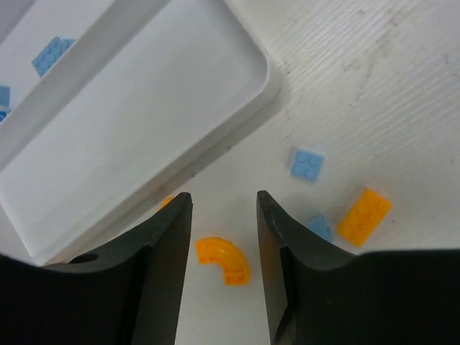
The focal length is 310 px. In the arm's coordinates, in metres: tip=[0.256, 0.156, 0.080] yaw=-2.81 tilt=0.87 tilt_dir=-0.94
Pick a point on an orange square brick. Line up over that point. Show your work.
Orange square brick: pixel (370, 209)
Where the gripper would land: (257, 182)
Error right in the picture ≈ 0.068 m
Error up in the picture ≈ -0.013 m
Picture right, in the arm's axes = (cos(yaw), sin(yaw)) = (cos(-2.81), sin(-2.81)) = (-0.946, -0.326)
Picture up, in the arm's axes = (-sin(yaw), cos(yaw)) = (0.326, -0.946)
Move = error right * picture right + error up * picture up = 0.068 * (-0.946, -0.326) + (-0.013) * (0.326, -0.946) = (-0.069, -0.010) m
Target = tip + move = (0.256, 0.156) + (-0.069, -0.010) = (0.187, 0.146) m
Length of the move = sqrt((-0.069)^2 + (-0.010)^2) = 0.070 m
Lined up before moving (within 0.02 m)? 0.070 >= 0.02, so no
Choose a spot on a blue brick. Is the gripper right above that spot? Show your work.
Blue brick: pixel (307, 163)
Where the gripper would land: (257, 182)
Error right in the picture ≈ 0.032 m
Error up in the picture ≈ 0.012 m
Picture right, in the arm's axes = (cos(yaw), sin(yaw)) = (cos(-2.81), sin(-2.81)) = (-0.946, -0.326)
Picture up, in the arm's axes = (-sin(yaw), cos(yaw)) = (0.326, -0.946)
Move = error right * picture right + error up * picture up = 0.032 * (-0.946, -0.326) + 0.012 * (0.326, -0.946) = (-0.026, -0.022) m
Target = tip + move = (0.256, 0.156) + (-0.026, -0.022) = (0.230, 0.134) m
Length of the move = sqrt((-0.026)^2 + (-0.022)^2) = 0.034 m
Lined up (within 0.02 m)? 0.034 >= 0.02, so no
